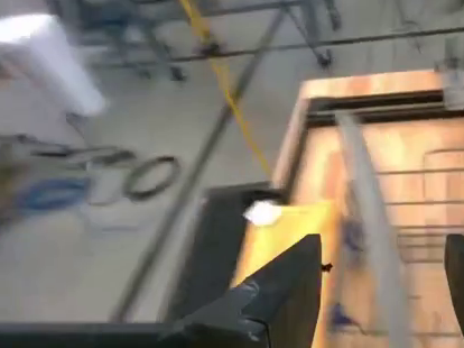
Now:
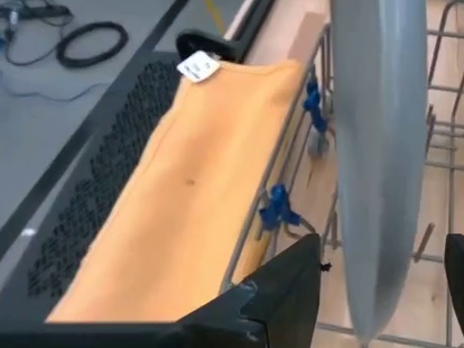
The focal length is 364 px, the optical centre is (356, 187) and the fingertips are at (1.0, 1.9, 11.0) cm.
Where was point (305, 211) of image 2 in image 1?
[354, 314]
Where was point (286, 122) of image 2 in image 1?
[330, 248]
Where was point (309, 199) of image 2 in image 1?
[356, 305]
